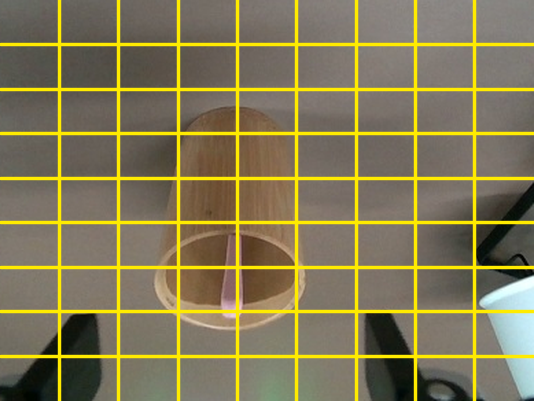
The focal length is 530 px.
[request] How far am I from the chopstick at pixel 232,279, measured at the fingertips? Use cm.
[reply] 13.1 centimetres.
